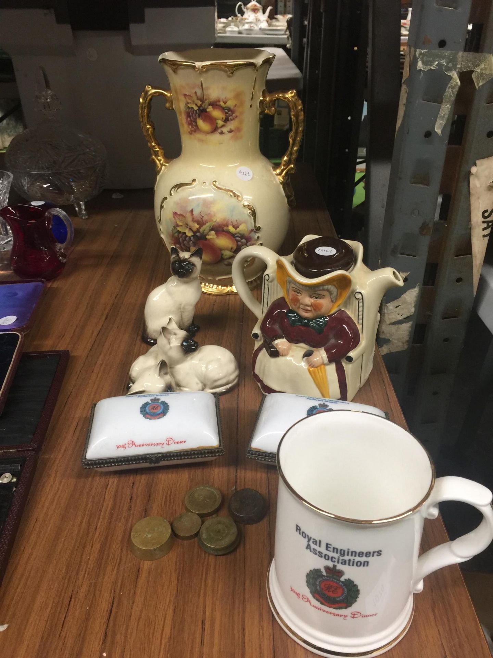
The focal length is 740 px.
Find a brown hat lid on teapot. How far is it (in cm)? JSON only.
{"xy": [322, 256], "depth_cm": 67.8}
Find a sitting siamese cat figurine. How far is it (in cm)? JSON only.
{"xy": [175, 296], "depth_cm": 77.8}
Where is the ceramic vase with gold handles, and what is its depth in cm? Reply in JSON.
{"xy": [220, 160], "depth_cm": 83.1}
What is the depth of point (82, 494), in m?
0.644
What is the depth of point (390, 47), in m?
0.817
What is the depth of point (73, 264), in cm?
99.6
